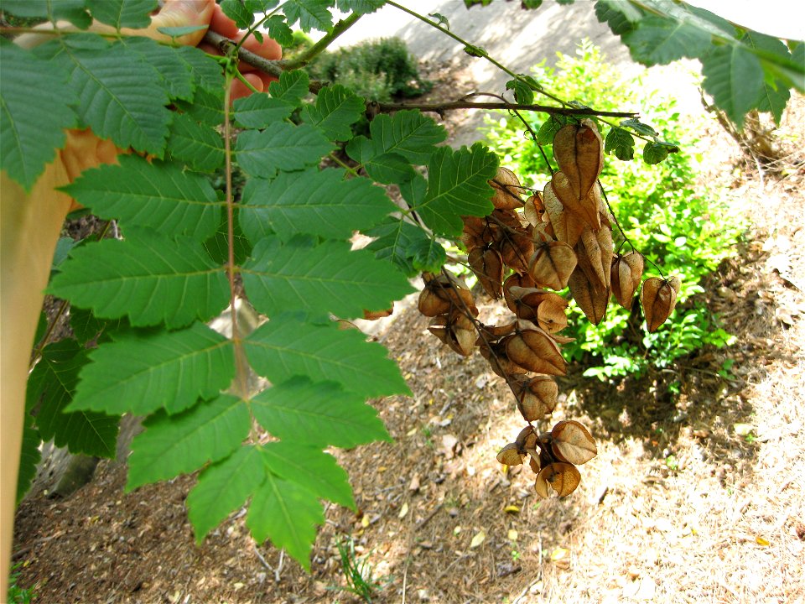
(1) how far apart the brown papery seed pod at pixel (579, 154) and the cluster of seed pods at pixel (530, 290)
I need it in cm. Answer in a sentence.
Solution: The 3D distance between the brown papery seed pod at pixel (579, 154) and the cluster of seed pods at pixel (530, 290) comes to 10.1 cm.
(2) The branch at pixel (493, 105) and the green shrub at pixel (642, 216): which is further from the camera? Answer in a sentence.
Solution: In terms of distance to the camera, between the branch at pixel (493, 105) and the green shrub at pixel (642, 216) the larger belongs to the green shrub.
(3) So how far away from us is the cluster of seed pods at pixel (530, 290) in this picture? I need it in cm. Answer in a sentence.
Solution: The cluster of seed pods at pixel (530, 290) lies at roughly 56.5 cm from the camera.
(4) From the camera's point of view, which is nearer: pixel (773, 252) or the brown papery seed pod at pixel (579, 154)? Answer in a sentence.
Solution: Comparing how far pixel (773, 252) and the brown papery seed pod at pixel (579, 154) are from the camera, the nearer is the brown papery seed pod at pixel (579, 154).
